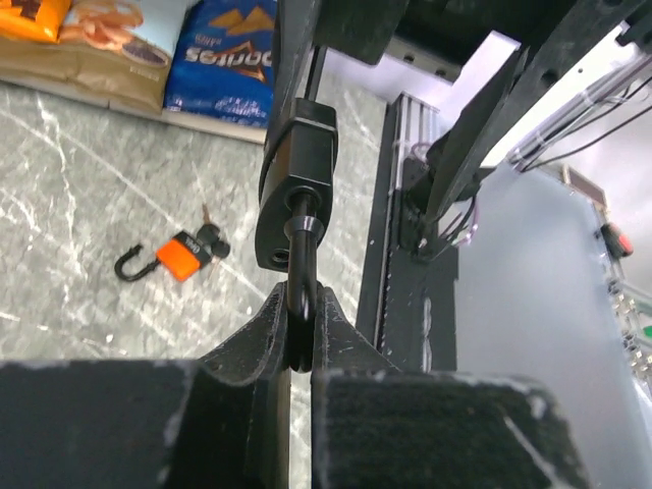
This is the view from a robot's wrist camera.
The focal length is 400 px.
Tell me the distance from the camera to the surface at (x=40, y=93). 47.6 cm.
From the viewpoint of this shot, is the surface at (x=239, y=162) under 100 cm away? Yes.
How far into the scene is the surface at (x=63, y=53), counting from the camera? 45.1 cm.
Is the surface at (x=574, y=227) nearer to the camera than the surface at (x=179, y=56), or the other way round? The surface at (x=179, y=56).
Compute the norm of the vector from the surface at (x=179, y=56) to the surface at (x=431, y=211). 47.4 cm.
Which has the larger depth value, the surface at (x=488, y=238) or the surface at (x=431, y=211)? The surface at (x=488, y=238).
